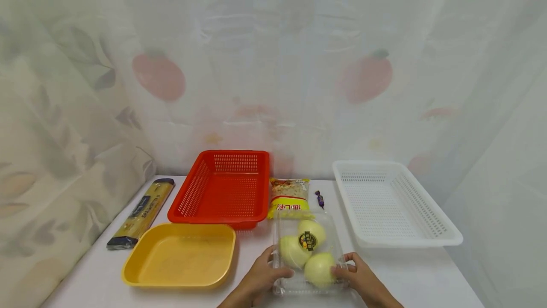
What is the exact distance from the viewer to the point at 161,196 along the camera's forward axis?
70.3 cm

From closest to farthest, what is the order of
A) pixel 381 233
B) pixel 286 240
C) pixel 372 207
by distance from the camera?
pixel 286 240, pixel 381 233, pixel 372 207

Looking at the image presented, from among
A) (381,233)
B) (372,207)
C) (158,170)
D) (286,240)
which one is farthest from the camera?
(158,170)

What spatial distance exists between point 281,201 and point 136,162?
53.2 centimetres

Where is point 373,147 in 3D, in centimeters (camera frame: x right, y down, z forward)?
(35.0, -2.6, 74.5)

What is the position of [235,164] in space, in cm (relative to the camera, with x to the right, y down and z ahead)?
(-18.4, 4.9, 83.6)

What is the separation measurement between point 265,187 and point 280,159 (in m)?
0.20

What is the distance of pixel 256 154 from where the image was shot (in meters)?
0.81

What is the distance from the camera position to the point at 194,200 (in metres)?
0.67

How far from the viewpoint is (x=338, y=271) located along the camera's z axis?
42.9 centimetres

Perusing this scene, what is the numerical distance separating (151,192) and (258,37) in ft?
2.17

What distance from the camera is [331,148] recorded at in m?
0.75

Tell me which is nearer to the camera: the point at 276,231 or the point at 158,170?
the point at 276,231

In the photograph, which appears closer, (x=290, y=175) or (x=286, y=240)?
(x=286, y=240)

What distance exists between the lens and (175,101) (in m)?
0.68

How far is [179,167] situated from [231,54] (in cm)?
54.9

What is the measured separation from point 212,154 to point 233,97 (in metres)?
0.27

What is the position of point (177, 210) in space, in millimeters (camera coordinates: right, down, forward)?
(-288, 178, 571)

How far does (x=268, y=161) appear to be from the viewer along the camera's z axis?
0.77 meters

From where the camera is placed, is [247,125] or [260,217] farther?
[247,125]

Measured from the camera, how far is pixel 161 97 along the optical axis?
67.5cm

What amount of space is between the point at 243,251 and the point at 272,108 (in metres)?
0.49

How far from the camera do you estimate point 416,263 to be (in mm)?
553
